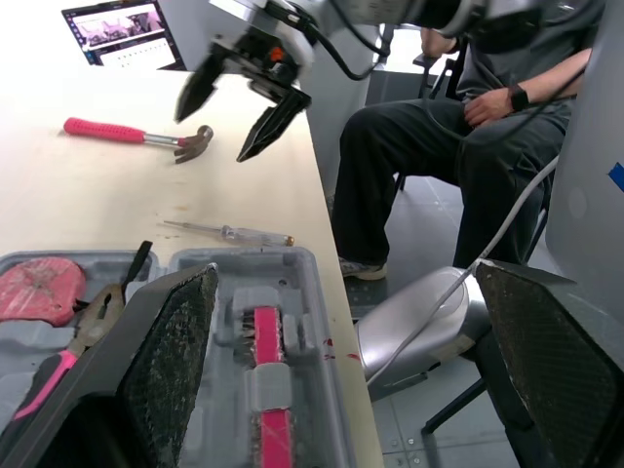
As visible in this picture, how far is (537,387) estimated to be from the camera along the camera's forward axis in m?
0.078

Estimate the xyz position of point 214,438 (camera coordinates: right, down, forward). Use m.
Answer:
(-0.058, 0.117, 0.221)

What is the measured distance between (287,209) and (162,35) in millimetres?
805

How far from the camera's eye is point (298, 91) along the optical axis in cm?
31.9

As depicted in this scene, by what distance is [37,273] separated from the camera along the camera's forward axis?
0.275 metres

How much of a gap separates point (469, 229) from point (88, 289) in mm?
768

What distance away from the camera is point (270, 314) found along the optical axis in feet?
0.897

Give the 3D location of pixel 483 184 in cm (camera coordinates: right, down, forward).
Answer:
(35.4, -11.0, 80.0)

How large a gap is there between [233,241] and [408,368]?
24.9 cm

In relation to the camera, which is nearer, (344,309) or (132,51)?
(344,309)

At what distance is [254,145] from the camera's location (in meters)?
0.332

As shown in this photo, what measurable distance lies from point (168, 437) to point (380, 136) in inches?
36.44

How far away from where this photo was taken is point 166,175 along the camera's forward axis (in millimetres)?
420

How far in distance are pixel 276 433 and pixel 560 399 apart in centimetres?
18.0

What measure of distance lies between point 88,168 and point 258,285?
0.262m

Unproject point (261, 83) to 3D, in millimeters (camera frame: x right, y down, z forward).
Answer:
(-46, -132, 326)

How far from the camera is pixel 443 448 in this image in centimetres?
86.4

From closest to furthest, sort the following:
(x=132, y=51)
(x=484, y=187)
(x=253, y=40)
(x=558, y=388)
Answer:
1. (x=558, y=388)
2. (x=253, y=40)
3. (x=484, y=187)
4. (x=132, y=51)

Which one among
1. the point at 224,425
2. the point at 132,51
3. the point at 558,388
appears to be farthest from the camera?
the point at 132,51

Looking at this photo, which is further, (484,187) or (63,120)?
(484,187)

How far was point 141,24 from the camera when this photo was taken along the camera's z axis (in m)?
0.895

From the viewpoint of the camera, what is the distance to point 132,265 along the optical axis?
0.959 feet
